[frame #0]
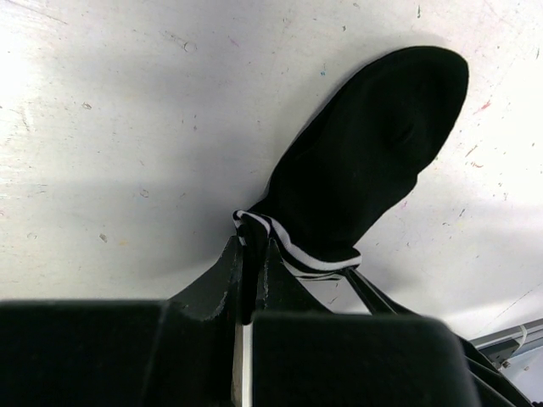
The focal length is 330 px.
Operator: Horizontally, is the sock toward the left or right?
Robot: right
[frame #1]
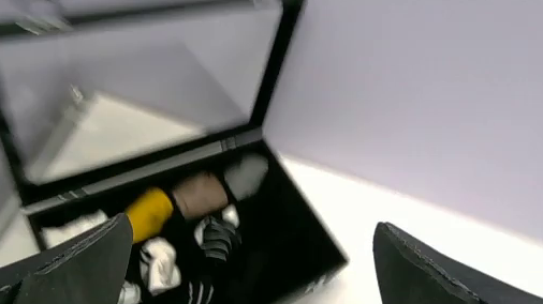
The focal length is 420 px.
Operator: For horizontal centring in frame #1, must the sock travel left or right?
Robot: right
